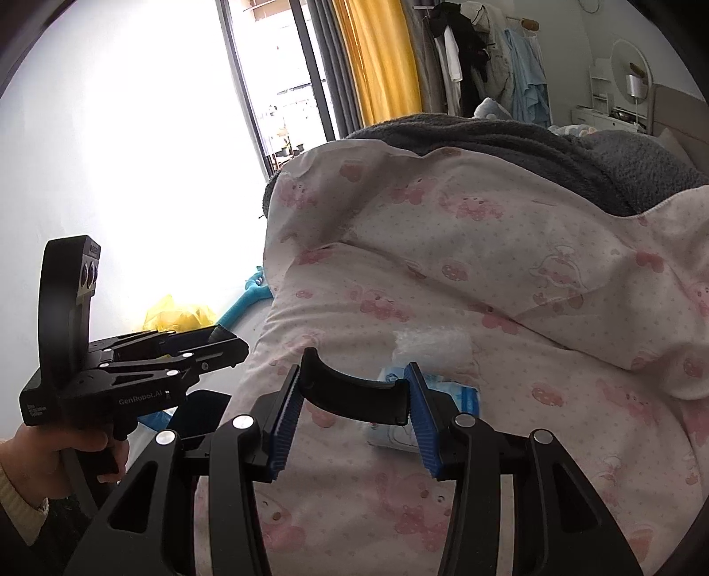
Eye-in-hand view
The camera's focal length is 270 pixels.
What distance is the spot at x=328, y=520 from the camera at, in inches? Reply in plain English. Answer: The distance between the lens and the spot at x=328, y=520 is 4.8 inches.
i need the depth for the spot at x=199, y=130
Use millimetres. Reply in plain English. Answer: In camera coordinates, the spot at x=199, y=130 has a depth of 1244 millimetres.
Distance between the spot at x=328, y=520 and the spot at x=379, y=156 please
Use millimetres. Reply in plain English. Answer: The real-world distance between the spot at x=328, y=520 and the spot at x=379, y=156 is approximately 363 millimetres.
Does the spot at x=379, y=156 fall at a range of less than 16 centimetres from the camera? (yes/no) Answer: no
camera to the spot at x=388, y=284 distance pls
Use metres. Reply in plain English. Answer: The distance from the camera to the spot at x=388, y=284 is 0.305 metres.
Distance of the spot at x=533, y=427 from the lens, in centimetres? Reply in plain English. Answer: Relative to the camera, the spot at x=533, y=427 sits at a depth of 14.3 centimetres.
